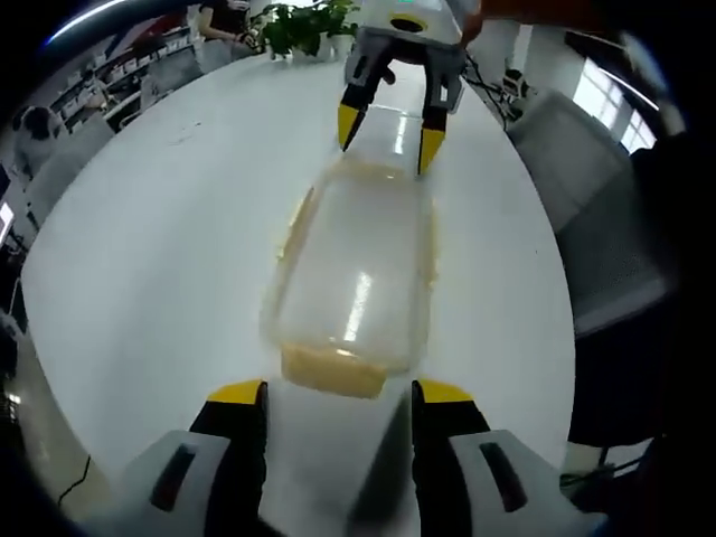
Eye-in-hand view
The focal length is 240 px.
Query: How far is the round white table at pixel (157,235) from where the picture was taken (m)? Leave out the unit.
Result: 0.191
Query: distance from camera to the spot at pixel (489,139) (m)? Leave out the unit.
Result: 0.294
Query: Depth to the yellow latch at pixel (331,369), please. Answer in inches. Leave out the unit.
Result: 5.4
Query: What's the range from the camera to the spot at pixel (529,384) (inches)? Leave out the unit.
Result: 4.9
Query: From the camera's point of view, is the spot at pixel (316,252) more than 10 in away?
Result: No.
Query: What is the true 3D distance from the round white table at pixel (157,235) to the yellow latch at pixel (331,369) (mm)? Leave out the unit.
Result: 229
